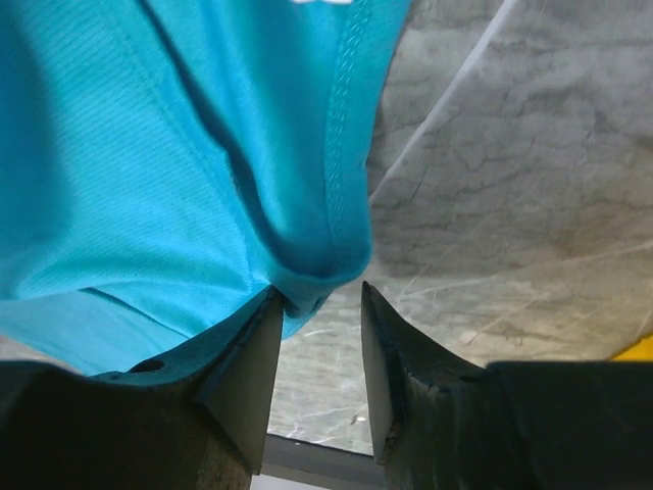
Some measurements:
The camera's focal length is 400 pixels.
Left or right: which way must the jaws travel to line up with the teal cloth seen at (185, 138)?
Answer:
left
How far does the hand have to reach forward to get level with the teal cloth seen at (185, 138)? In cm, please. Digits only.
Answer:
2.2
